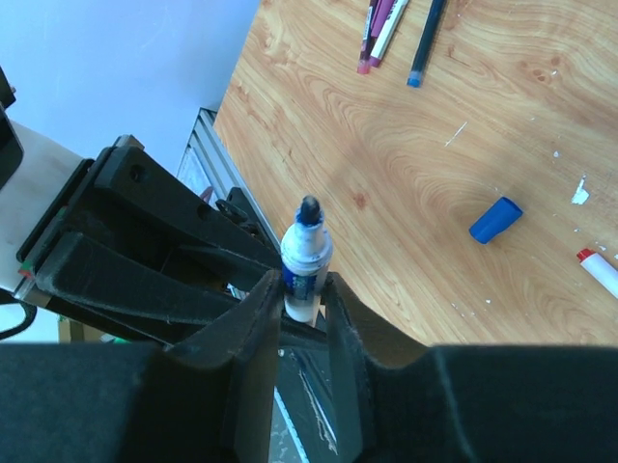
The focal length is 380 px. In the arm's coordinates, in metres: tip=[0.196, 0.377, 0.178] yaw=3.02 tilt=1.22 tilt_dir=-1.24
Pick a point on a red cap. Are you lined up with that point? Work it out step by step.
Red cap: at (584, 253)
Spot straight below the gripper: (485, 279)
Error right in the image ≈ 0.060 m
Error up in the image ≈ 0.014 m
Image right, in the arm's axes = (cos(yaw), sin(yaw)) = (cos(3.02), sin(3.02)) = (-0.993, 0.121)
Image up, in the arm's axes = (-sin(yaw), cos(yaw)) = (-0.121, -0.993)
Move = error right · image right + error up · image up = 0.060 · (-0.993, 0.121) + 0.014 · (-0.121, -0.993) = (-0.061, -0.007) m
Goal = tip + move = (0.196, 0.377) + (-0.061, -0.007) = (0.135, 0.370) m
Distance to move = √((-0.061)² + (-0.007)²) = 0.061 m
Lined up (within 0.02 m)? 0.061 ≥ 0.02, so no
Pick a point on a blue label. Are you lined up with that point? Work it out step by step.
Blue label: at (299, 286)
Spot straight below the gripper: (485, 279)
Error right in the image ≈ 0.023 m, ignoring height (the point only appears left of the landing spot because of the viewpoint)
Error up in the image ≈ -0.003 m
Image right, in the arm's axes = (cos(yaw), sin(yaw)) = (cos(3.02), sin(3.02)) = (-0.993, 0.121)
Image up, in the arm's axes = (-sin(yaw), cos(yaw)) = (-0.121, -0.993)
Move = error right · image right + error up · image up = 0.023 · (-0.993, 0.121) + (-0.003) · (-0.121, -0.993) = (-0.022, 0.006) m
Goal = tip + move = (0.196, 0.377) + (-0.022, 0.006) = (0.174, 0.383) m
Distance to move = √((-0.022)² + 0.006²) = 0.023 m
Lined up (within 0.02 m)? 0.023 ≥ 0.02, so no
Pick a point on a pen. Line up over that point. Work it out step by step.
Pen: at (430, 31)
Spot straight below the gripper: (485, 279)
Error right in the image ≈ -0.026 m
Error up in the image ≈ 0.193 m
Image right, in the arm's axes = (cos(yaw), sin(yaw)) = (cos(3.02), sin(3.02)) = (-0.993, 0.121)
Image up, in the arm's axes = (-sin(yaw), cos(yaw)) = (-0.121, -0.993)
Move = error right · image right + error up · image up = -0.026 · (-0.993, 0.121) + 0.193 · (-0.121, -0.993) = (0.002, -0.195) m
Goal = tip + move = (0.196, 0.377) + (0.002, -0.195) = (0.198, 0.182) m
Distance to move = √(0.002² + (-0.195)²) = 0.195 m
Lined up already (within 0.02 m)? 0.195 ≥ 0.02, so no
